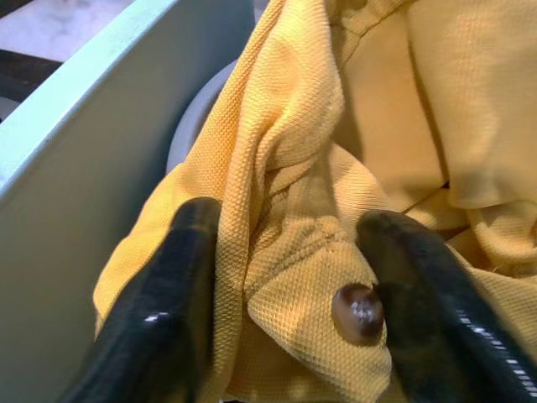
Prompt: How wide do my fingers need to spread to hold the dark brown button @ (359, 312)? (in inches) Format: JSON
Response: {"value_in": 0.4}

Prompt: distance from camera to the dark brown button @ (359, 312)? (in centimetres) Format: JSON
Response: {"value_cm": 6.8}

